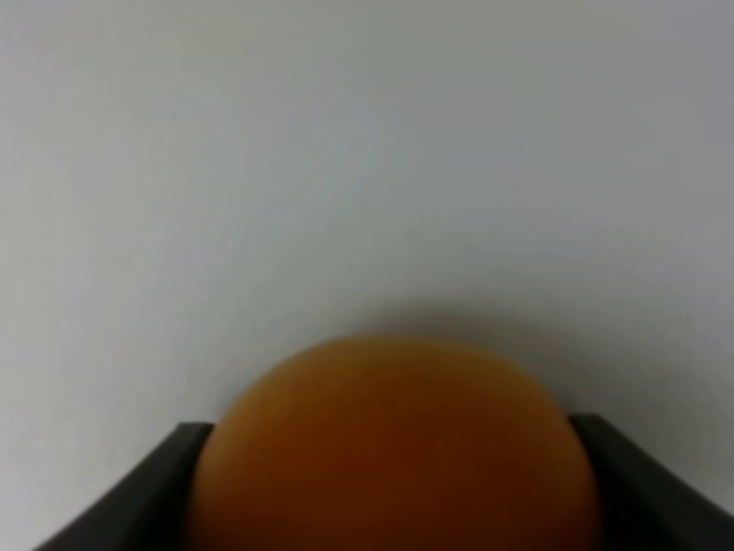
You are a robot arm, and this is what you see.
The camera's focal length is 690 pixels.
the point at (345,253) camera range:
14.6 centimetres
direct distance the point at (92,279)–the point at (116,287):
0.5 centimetres
lens-to-point at (613,468) distance:
11.3 centimetres
